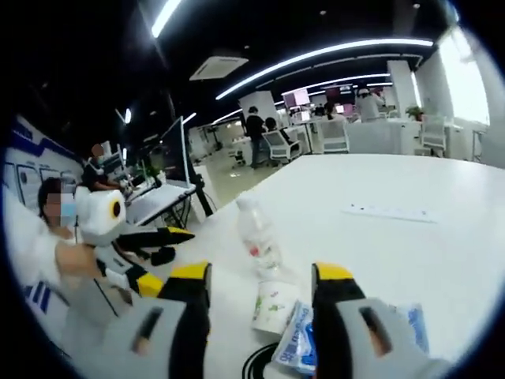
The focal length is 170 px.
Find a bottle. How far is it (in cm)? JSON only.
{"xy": [256, 232], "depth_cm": 26.2}
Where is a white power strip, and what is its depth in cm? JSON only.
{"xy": [391, 213], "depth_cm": 33.8}
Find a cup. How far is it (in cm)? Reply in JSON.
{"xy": [278, 296], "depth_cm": 19.6}
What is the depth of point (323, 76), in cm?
415.8
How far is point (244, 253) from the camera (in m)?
0.393
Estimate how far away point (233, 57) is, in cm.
221.5
